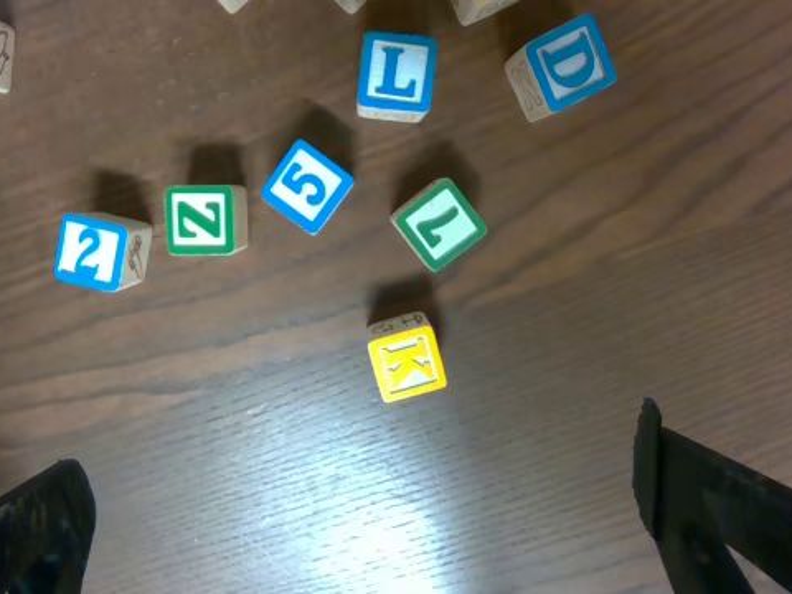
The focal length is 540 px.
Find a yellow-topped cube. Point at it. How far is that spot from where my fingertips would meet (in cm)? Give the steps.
Where the fingertips would meet: at (346, 491), depth ≈ 9.5 cm
Yellow-topped cube: at (403, 347), depth ≈ 24.0 cm
Forward = object depth − fingertip depth = 24.0 − 9.5 = 14.5 cm
Right of the fingertips ≈ 2.5 cm
Down from the fingertips ≈ -1.1 cm
Straight-line distance = √(forward² + right² + down²) = √(14.5² + 2.5² + (-1.1)²) = 14.8 cm
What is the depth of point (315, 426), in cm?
28.0
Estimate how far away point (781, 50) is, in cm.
24.9
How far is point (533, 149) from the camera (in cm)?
25.6
